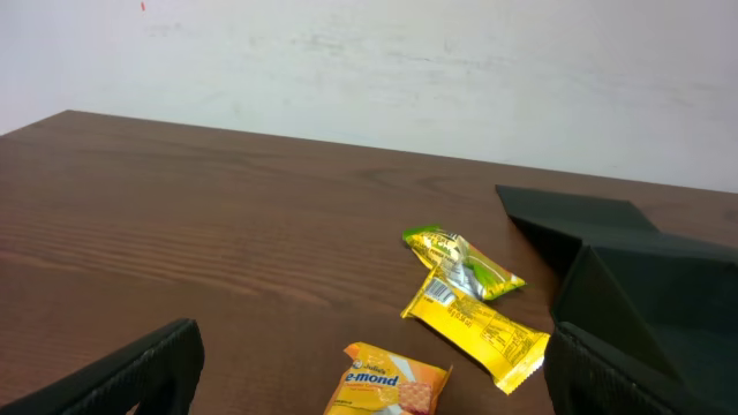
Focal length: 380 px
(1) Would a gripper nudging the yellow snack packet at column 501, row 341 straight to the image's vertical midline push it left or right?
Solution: Left
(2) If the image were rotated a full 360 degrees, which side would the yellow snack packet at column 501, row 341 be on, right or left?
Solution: Right
